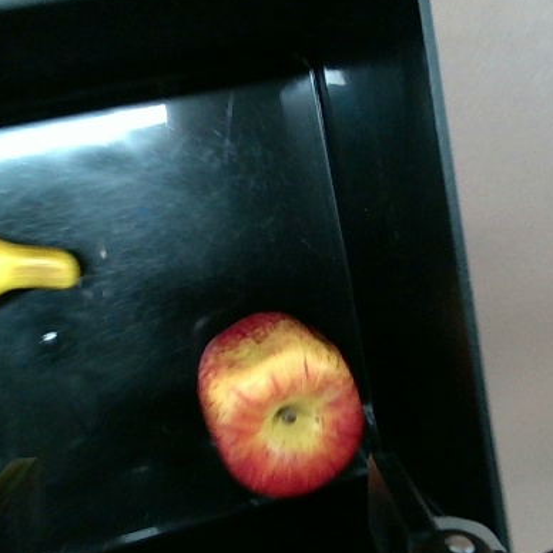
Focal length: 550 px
What left-right shift would put the TCP in line with the apple? Answer: 26 mm right.
Should the arm shift up or down, in the image from its camera, to be aimed at the black open-top box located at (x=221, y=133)? Answer: Up.
What is the depth gap between the gripper fingertips and the black open-top box, along the approach direction only? Answer: 107 mm.
Moving forward 71 mm along where it's aimed, does the hand stay short of the apple? Write 1 for yes and 0 for no. Answer: 0
